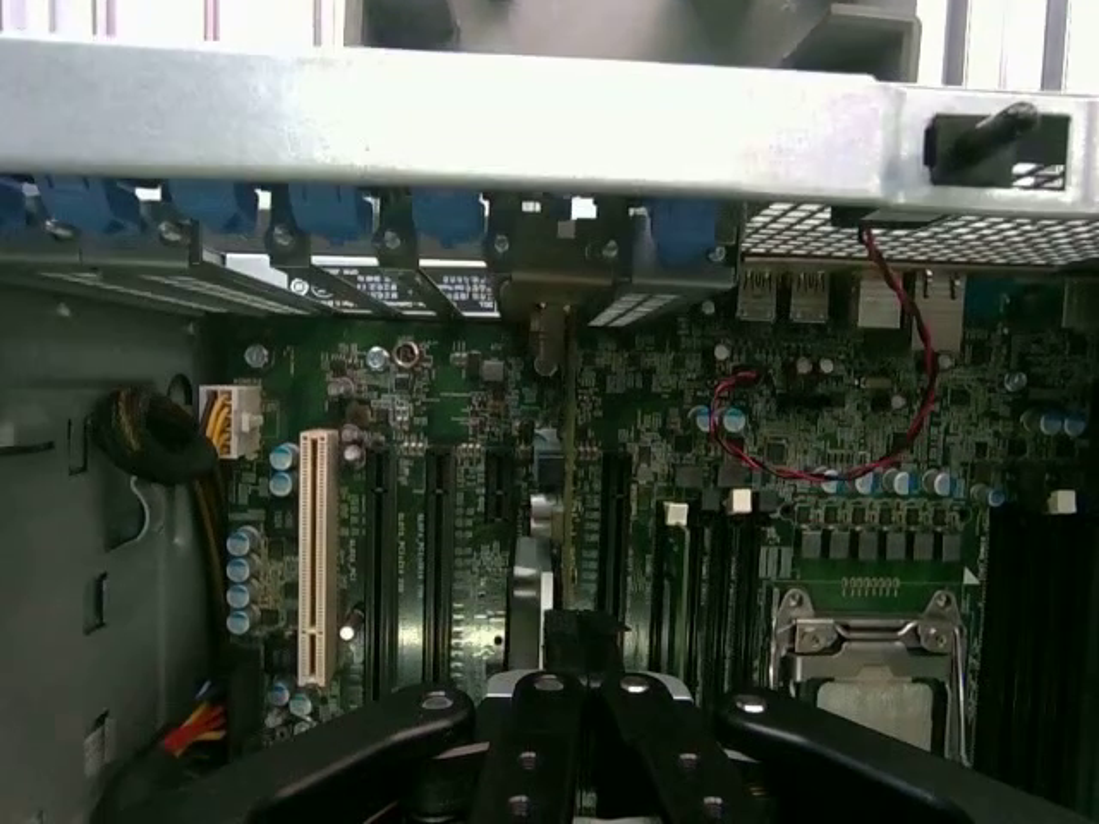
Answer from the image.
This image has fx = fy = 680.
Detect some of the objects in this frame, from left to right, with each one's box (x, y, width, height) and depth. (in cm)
- blue plastic clip: [34, 175, 109, 60]; 11.3 cm
- black cable bundle: [91, 388, 127, 98]; 17.5 cm
- blue plastic clip: [167, 180, 91, 55]; 11.4 cm
- white power connector: [197, 385, 66, 75]; 21.6 cm
- green motherboard: [215, 275, 884, 467]; 23.9 cm
- blue silver capacitor: [225, 525, 36, 33]; 22.9 cm
- blue silver capacitor: [268, 441, 31, 31]; 22.8 cm
- blue silver capacitor: [268, 472, 29, 26]; 22.8 cm
- blue plastic clip: [288, 184, 85, 58]; 11.4 cm
- beige expansion slot: [297, 429, 43, 258]; 22.4 cm
- black memory slot: [361, 448, 37, 252]; 23.7 cm
- blue plastic clip: [412, 189, 74, 60]; 11.5 cm
- black memory slot: [422, 446, 35, 237]; 23.7 cm
- black memory slot: [596, 451, 36, 170]; 23.8 cm
- blue plastic clip: [647, 199, 74, 67]; 11.6 cm
- black memory slot: [699, 517, 34, 190]; 24.3 cm
- blue silver capacitor: [721, 407, 26, 27]; 23.2 cm
- blue silver capacitor: [1063, 412, 24, 26]; 23.9 cm

